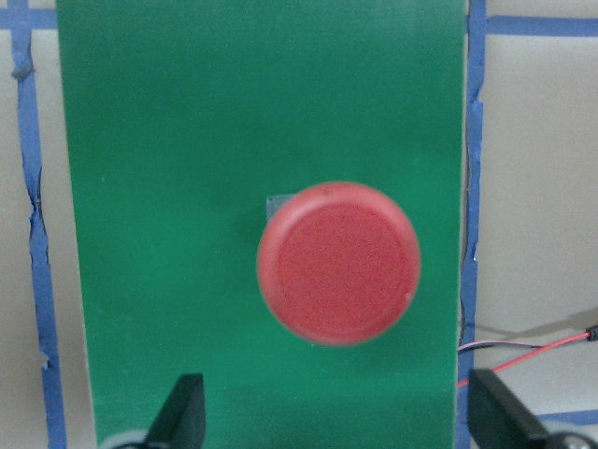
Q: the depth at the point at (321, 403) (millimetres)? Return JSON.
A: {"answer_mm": 180}
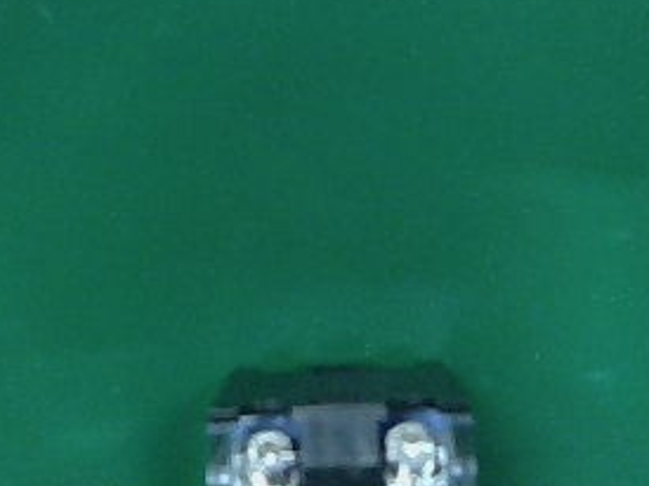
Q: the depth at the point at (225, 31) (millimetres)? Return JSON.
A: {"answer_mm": 141}
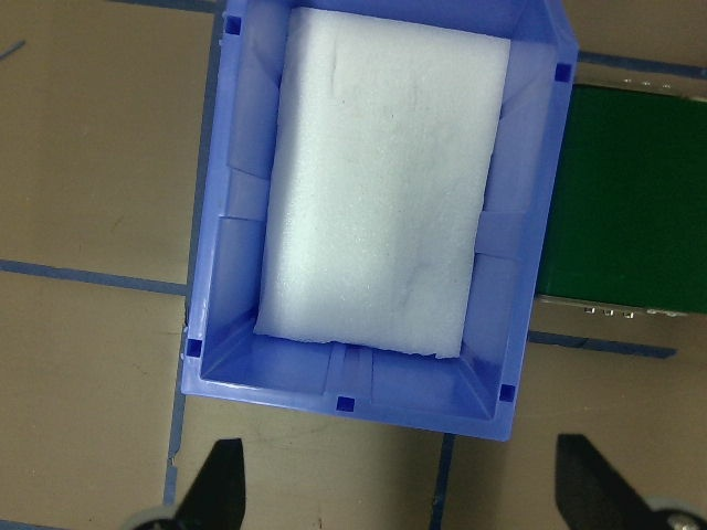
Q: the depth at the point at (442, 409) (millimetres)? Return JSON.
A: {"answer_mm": 318}
